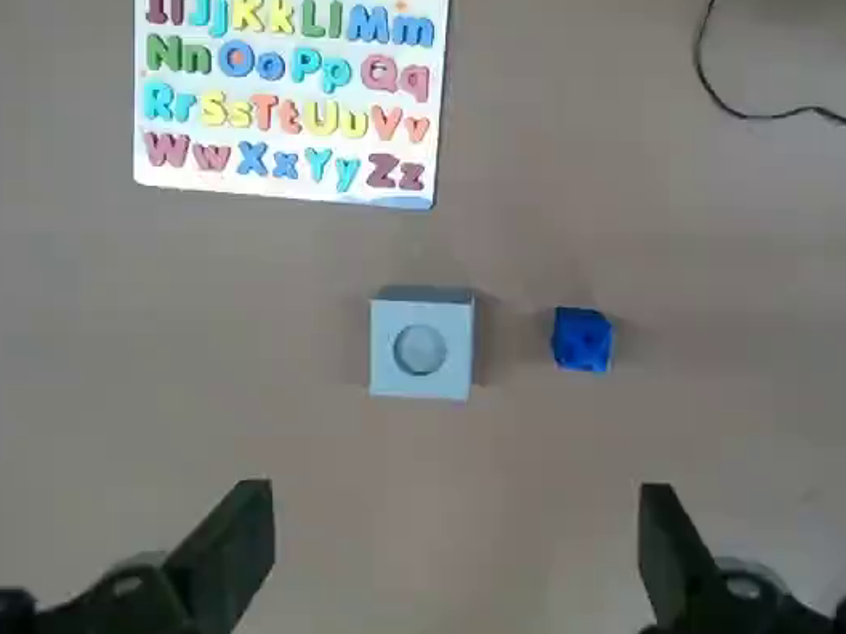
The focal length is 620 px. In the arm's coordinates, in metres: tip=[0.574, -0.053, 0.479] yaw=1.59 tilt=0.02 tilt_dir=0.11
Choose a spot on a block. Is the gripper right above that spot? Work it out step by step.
Block: at (422, 353)
Where the gripper would land: (492, 271)
Offset right in the image ≈ -0.064 m
Offset up in the image ≈ -0.069 m
Image right, in the arm's axes = (cos(yaw), sin(yaw)) = (cos(1.59), sin(1.59)) = (-0.019, 1.000)
Image up, in the arm's axes = (-sin(yaw), cos(yaw)) = (-1.000, -0.019)
Move = offset right · image right + offset up · image up = -0.064 · (-0.019, 1.000) + (-0.069) · (-1.000, -0.019) = (0.070, -0.063) m
Target = tip + move = (0.574, -0.053) + (0.070, -0.063) = (0.644, -0.116) m
Distance to move = √(0.070² + (-0.063)²) = 0.094 m
Lined up (within 0.02 m)? 0.094 ≥ 0.02, so no
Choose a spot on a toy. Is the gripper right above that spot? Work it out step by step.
Toy: at (580, 340)
Where the gripper would land: (492, 271)
Offset right in the image ≈ 0.081 m
Offset up in the image ≈ -0.055 m
Image right, in the arm's axes = (cos(yaw), sin(yaw)) = (cos(1.59), sin(1.59)) = (-0.019, 1.000)
Image up, in the arm's axes = (-sin(yaw), cos(yaw)) = (-1.000, -0.019)
Move = offset right · image right + offset up · image up = 0.081 · (-0.019, 1.000) + (-0.055) · (-1.000, -0.019) = (0.053, 0.082) m
Target = tip + move = (0.574, -0.053) + (0.053, 0.082) = (0.627, 0.029) m
Distance to move = √(0.053² + 0.082²) = 0.098 m
Lined up (within 0.02 m)? 0.098 ≥ 0.02, so no
